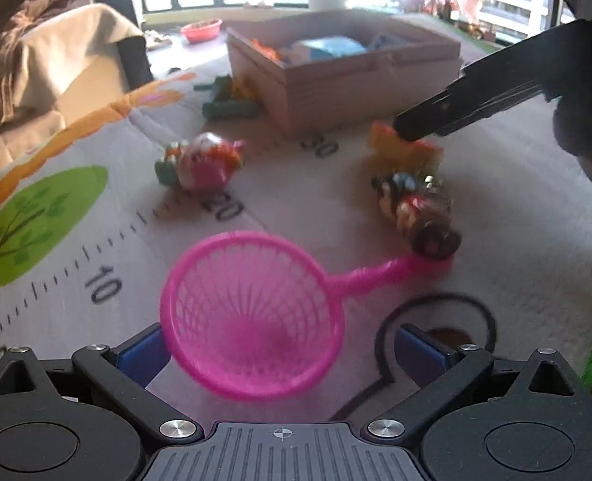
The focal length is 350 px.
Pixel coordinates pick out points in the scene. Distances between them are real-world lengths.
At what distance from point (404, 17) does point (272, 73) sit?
0.421 m

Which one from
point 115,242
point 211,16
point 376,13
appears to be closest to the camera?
point 115,242

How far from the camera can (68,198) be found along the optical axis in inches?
10.82

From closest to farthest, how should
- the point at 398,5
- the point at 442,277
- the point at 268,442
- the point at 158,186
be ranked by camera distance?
the point at 268,442 < the point at 442,277 < the point at 158,186 < the point at 398,5

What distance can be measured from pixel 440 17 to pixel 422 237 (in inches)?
76.81

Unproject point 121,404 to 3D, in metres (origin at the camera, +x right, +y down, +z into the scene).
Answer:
(-0.037, 0.036, 0.064)

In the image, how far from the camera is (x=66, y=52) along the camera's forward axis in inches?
25.41

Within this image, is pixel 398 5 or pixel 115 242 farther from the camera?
pixel 398 5

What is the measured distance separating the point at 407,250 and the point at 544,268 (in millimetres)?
95

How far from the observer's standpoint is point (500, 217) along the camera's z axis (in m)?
0.218

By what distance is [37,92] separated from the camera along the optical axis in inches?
25.00

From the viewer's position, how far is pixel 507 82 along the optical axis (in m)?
0.140

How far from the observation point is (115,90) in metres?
0.825

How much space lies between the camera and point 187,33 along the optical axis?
2.426m

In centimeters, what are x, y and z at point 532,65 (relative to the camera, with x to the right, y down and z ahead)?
(11.7, -8.5, 12.8)

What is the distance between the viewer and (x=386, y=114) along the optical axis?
12.54 inches

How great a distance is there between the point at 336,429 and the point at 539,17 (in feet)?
7.532

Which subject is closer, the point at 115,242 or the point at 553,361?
the point at 553,361

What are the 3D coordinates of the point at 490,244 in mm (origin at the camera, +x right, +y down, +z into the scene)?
(125, 3, 203)

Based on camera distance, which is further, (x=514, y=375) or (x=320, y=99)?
(x=320, y=99)

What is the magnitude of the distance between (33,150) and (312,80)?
37.6 centimetres

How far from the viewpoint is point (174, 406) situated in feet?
0.496

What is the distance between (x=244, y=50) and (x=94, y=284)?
0.269 meters
